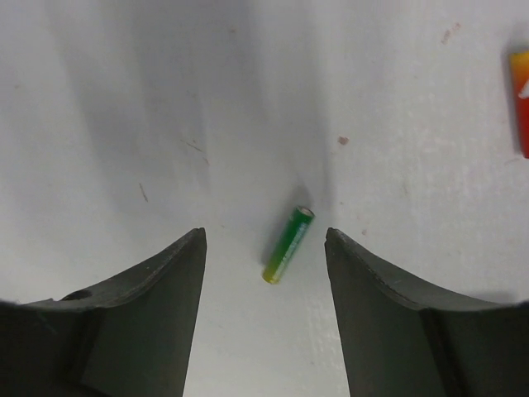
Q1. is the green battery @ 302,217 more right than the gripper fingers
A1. Yes.

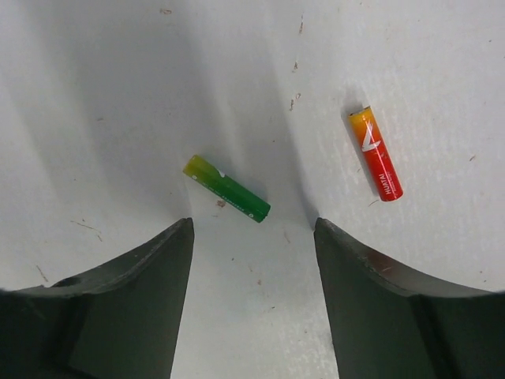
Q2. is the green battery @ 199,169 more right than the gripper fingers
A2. No.

